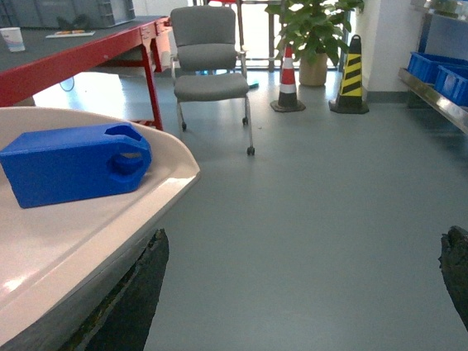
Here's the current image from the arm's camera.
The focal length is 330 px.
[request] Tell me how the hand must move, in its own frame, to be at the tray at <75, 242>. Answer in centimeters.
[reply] 14.0 left, then 8.5 down, then 8.5 forward
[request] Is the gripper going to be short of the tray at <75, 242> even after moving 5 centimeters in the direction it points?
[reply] yes
